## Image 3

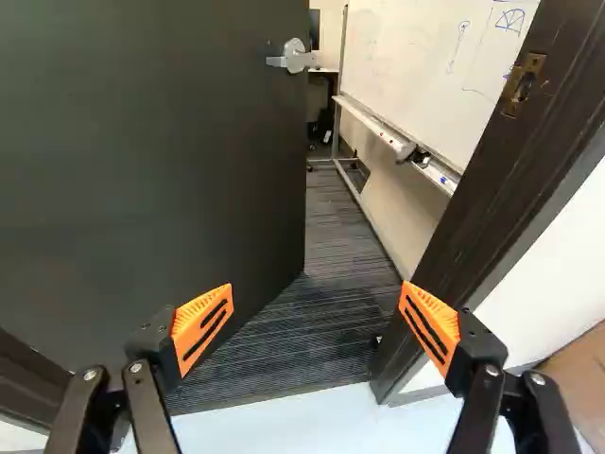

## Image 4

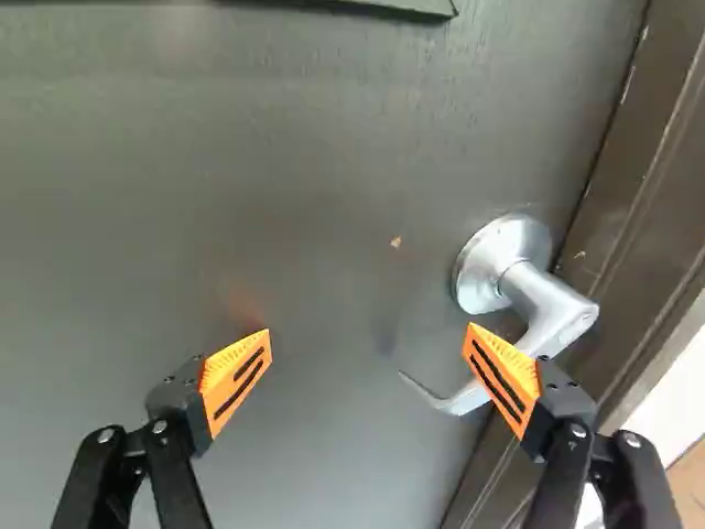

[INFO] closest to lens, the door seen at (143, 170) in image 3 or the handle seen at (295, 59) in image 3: The door.
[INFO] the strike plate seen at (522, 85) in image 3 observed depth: 27 centimetres.
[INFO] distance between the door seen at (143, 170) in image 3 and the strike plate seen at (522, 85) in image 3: 68 centimetres.
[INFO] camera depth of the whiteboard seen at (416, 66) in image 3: 94 centimetres.
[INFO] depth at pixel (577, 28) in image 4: 15 centimetres.
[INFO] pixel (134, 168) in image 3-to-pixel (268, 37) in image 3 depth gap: 10 centimetres.
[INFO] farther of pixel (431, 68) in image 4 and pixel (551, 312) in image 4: Pixel (551, 312) in image 4.
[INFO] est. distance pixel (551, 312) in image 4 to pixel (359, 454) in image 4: 24 centimetres.
